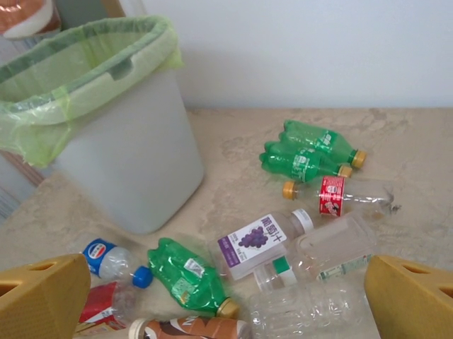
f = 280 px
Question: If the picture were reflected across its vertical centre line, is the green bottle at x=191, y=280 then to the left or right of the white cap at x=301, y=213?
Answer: Right

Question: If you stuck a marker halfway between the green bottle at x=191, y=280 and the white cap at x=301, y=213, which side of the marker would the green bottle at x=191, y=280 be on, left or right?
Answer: Left

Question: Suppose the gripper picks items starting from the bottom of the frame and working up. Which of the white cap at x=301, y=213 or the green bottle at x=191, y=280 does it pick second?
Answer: The white cap

